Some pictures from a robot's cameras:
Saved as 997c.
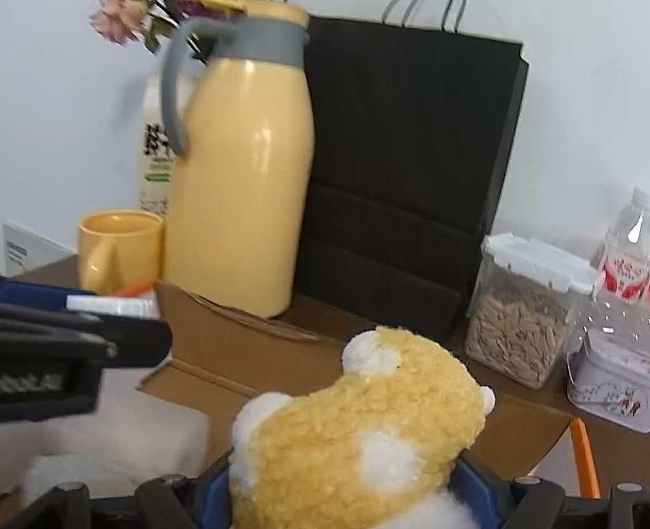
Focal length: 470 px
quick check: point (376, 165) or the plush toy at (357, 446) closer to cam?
the plush toy at (357, 446)
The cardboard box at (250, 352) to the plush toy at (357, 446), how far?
241 mm
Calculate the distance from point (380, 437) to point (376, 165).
418 mm
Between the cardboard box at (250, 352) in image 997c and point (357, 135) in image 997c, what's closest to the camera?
the cardboard box at (250, 352) in image 997c
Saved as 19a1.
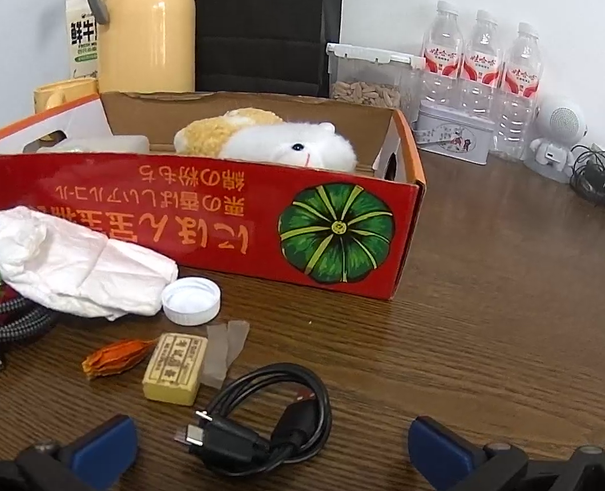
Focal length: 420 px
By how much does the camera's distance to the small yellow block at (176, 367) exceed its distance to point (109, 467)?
64 mm
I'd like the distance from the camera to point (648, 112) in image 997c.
428 mm
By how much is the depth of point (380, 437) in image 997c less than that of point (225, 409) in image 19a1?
50 mm
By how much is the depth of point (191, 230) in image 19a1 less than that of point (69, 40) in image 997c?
618 mm
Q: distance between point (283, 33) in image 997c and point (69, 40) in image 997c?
758 mm
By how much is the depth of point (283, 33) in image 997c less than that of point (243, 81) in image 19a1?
211 mm
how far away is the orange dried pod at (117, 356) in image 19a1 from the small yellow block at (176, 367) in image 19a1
29 mm
